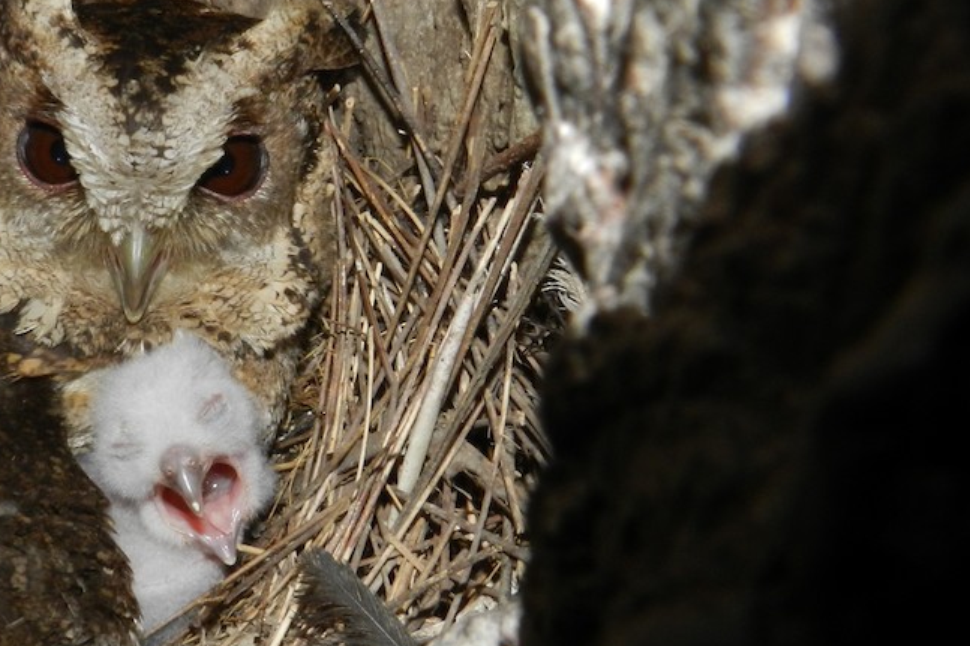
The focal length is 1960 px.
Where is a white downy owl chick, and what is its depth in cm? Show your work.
Position in the image: (177, 468)
Opposite edges: (174, 334), (177, 612)
Apparent span = √((177 - 174)² + (612 - 334)²) = 278 px
Actual span ≈ 5.6 cm
Depth = focal length · actual span / apparent span = 1960 · 5.6 / 278 = 39.5 cm
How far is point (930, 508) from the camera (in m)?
0.19
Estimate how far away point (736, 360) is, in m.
0.22
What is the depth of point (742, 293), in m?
0.22
